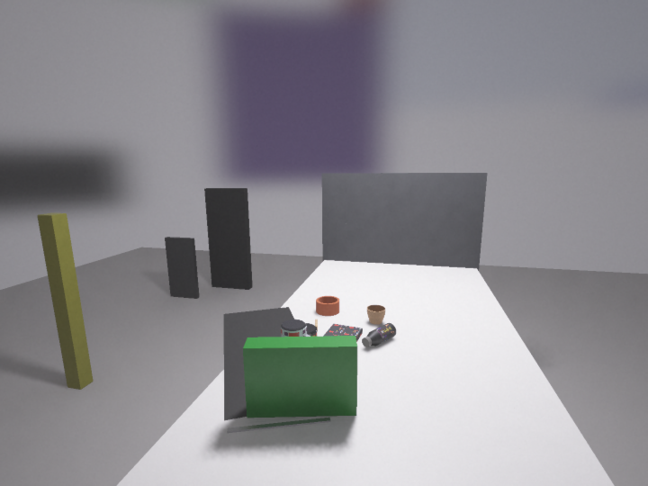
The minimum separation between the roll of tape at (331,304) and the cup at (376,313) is 120 mm.
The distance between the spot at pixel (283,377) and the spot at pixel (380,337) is 420 mm.
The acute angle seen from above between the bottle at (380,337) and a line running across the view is 43 degrees.
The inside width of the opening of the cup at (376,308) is 64 mm.
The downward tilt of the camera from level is 12 degrees.
